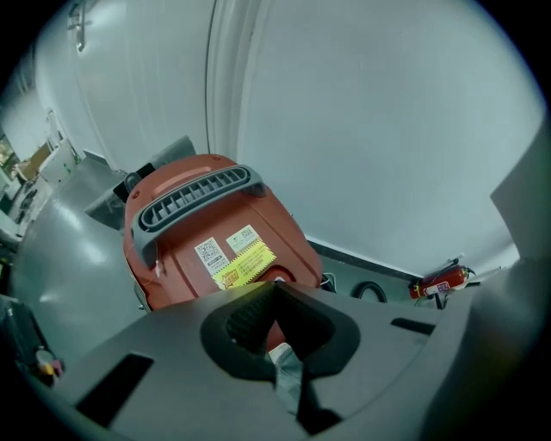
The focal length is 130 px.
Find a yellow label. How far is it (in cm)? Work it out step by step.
Position in the image: (256, 256)
Endpoints: (220, 287), (268, 248)
Size in pixels = √((268 - 220)² + (287 - 248)²) = 62 px
Actual size ≈ 6.0 cm
Distance = focal length × actual size / size in pixels = 130 × 6.0 / 62 = 12.6 cm
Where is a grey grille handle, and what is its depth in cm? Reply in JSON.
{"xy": [192, 196], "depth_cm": 10.8}
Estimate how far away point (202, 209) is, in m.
0.134
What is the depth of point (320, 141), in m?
0.250
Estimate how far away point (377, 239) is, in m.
0.429
